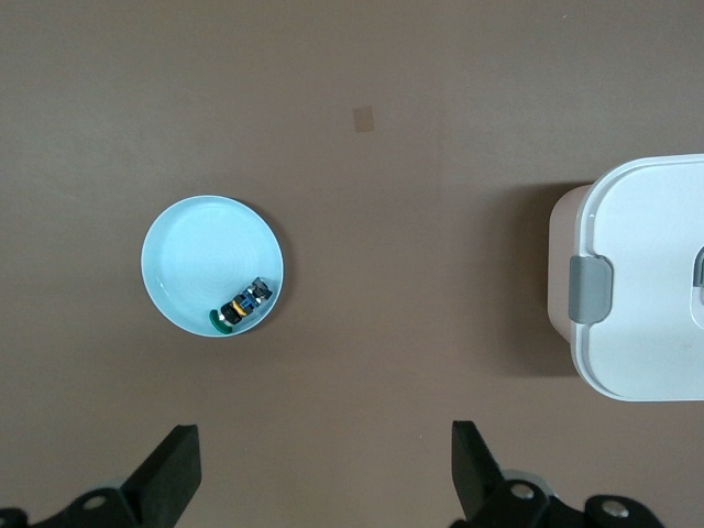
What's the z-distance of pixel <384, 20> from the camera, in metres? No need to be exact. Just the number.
0.50
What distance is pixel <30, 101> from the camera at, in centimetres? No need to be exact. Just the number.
53
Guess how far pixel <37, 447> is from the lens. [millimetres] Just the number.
615
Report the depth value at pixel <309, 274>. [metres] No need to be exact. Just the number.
0.56
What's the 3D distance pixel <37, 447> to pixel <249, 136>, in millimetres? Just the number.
543
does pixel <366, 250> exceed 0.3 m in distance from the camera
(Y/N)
Y
